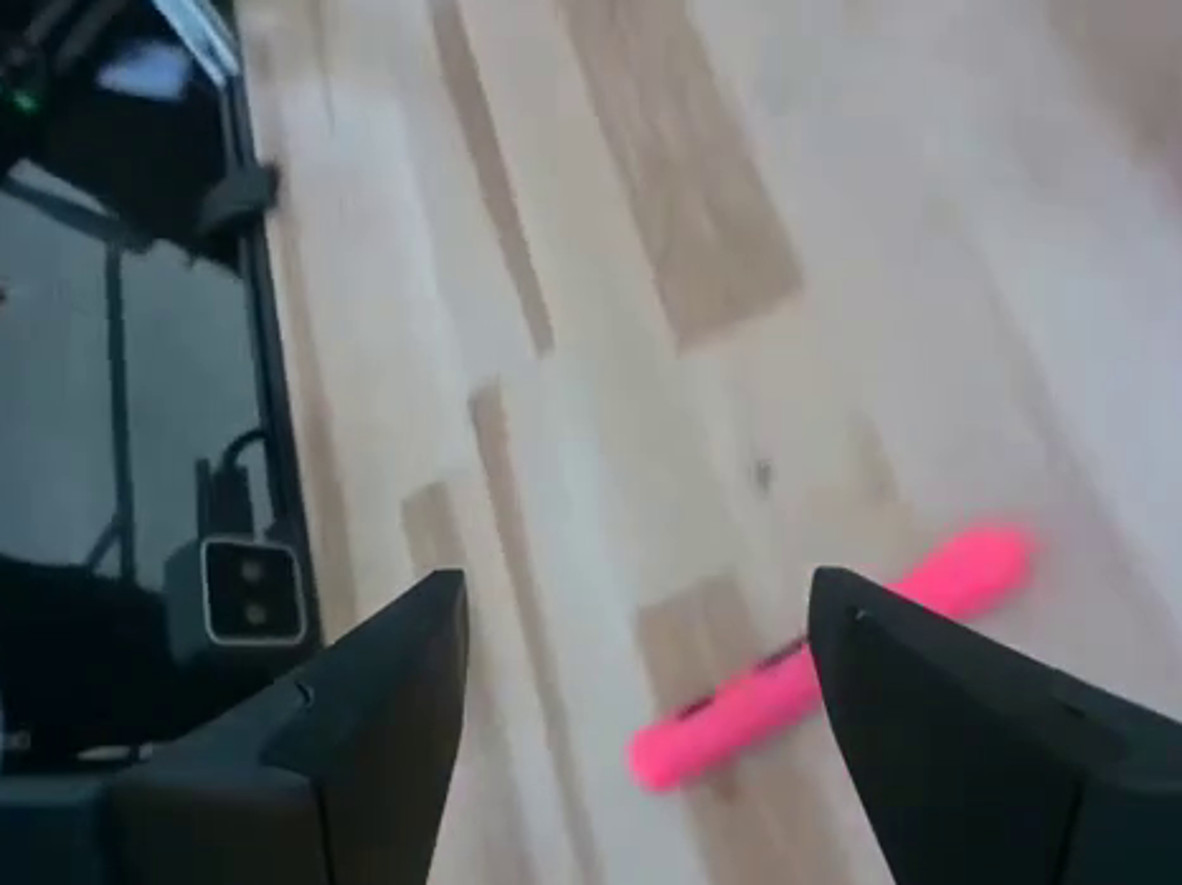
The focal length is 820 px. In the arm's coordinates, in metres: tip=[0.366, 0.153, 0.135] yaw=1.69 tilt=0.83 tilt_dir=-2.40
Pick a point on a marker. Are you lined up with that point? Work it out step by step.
Marker: at (757, 706)
Where the gripper would land, going straight down: (881, 645)
Offset right in the image ~ -0.031 m
Offset up in the image ~ -0.016 m
Image right, in the arm's axes = (cos(yaw), sin(yaw)) = (cos(1.69), sin(1.69)) = (-0.119, 0.993)
Image up, in the arm's axes = (-sin(yaw), cos(yaw)) = (-0.993, -0.119)
Move = offset right * image right + offset up * image up = -0.031 * (-0.119, 0.993) + (-0.016) * (-0.993, -0.119) = (0.020, -0.029) m
Goal = tip + move = (0.366, 0.153) + (0.020, -0.029) = (0.386, 0.124) m
Distance to move = sqrt(0.020**2 + (-0.029)**2) = 0.035 m
Lined up (within 0.02 m)? 0.035 >= 0.02, so no
